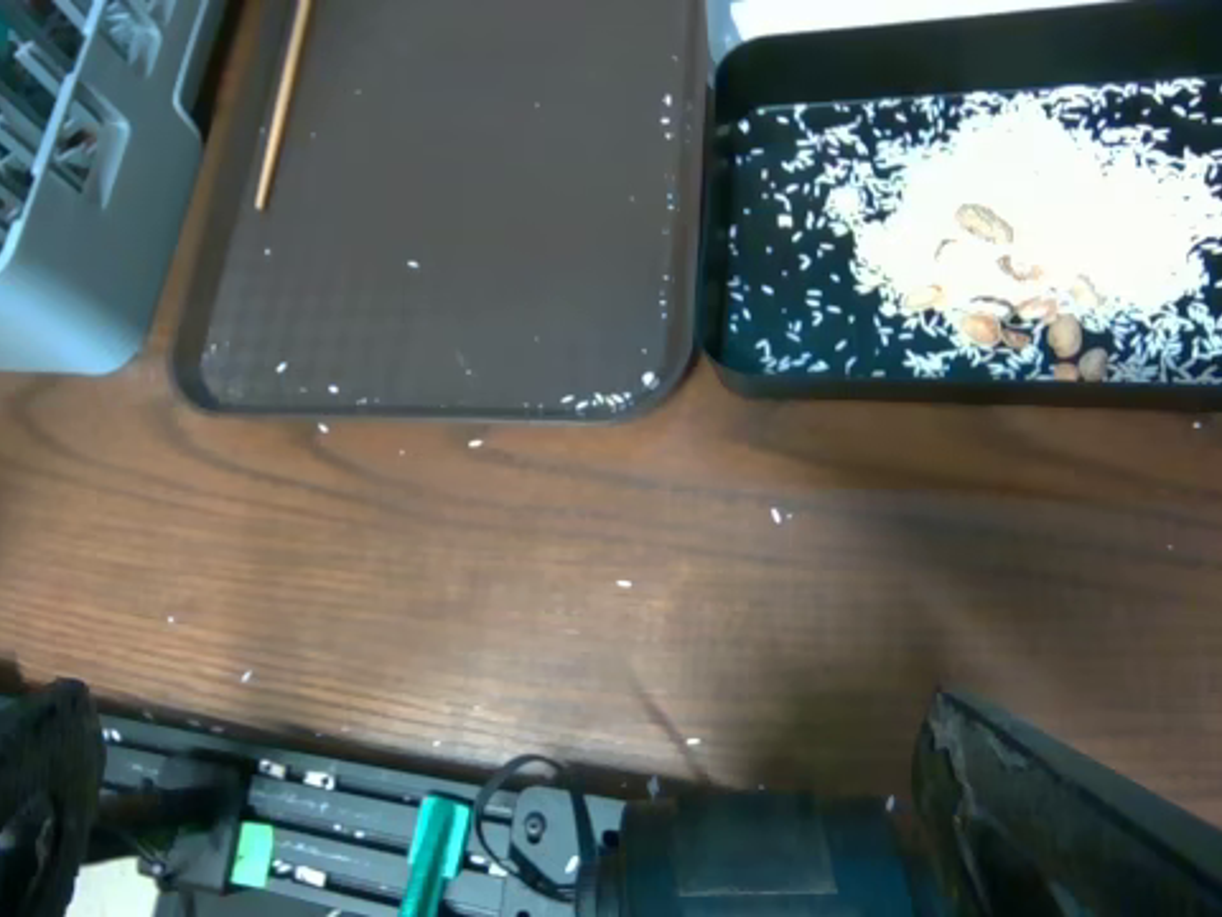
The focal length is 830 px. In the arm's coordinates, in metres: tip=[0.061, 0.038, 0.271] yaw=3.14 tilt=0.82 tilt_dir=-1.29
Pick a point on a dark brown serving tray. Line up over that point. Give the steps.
Dark brown serving tray: at (456, 233)
Going straight down, the gripper lands at: (688, 760)
Error right in the image ~ -0.107 m
Error up in the image ~ 0.277 m
Image right, in the arm's axes = (cos(yaw), sin(yaw)) = (cos(3.14), sin(3.14)) = (-1.000, 0.002)
Image up, in the arm's axes = (-sin(yaw), cos(yaw)) = (-0.002, -1.000)
Move = error right * image right + error up * image up = -0.107 * (-1.000, 0.002) + 0.277 * (-0.002, -1.000) = (0.106, -0.277) m
New position = tip + move = (0.061, 0.038) + (0.106, -0.277) = (0.167, -0.239) m
Length of the move = sqrt(0.106**2 + (-0.277)**2) = 0.297 m
Lined up before moving (within 0.02 m)? 0.297 >= 0.02, so no
